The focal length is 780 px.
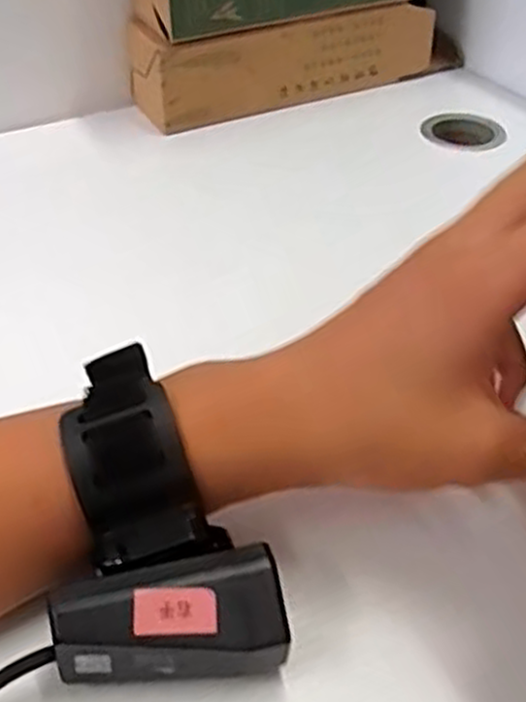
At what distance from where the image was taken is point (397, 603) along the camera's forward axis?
0.277 m

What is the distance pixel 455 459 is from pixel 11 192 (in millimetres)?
413

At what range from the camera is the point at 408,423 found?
0.243m

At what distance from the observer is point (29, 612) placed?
0.884 ft

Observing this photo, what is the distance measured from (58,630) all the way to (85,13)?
473mm

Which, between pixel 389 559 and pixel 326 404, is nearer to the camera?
pixel 326 404

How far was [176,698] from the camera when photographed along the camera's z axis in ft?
0.842

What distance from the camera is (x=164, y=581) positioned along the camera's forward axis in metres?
0.245

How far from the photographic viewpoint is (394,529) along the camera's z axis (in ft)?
0.964

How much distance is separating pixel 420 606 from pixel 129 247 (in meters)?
0.376

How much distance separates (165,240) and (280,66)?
15.6 centimetres

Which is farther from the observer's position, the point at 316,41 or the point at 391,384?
the point at 316,41

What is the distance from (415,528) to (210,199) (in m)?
0.348

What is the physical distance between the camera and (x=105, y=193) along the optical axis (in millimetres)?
562

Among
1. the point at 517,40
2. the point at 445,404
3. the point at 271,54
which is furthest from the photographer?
the point at 517,40

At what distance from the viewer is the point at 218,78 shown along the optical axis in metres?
0.544

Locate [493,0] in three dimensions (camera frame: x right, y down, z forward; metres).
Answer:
(0.188, -0.285, 0.614)

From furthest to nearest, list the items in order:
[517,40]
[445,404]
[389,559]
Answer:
[517,40]
[389,559]
[445,404]

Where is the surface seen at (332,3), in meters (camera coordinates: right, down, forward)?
(0.051, -0.255, 0.550)

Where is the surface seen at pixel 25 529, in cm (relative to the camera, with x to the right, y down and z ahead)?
(-7.2, 5.4, 24.2)

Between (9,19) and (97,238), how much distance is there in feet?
0.569

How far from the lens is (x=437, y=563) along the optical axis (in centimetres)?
28.5

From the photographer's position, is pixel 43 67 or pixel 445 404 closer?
pixel 445 404
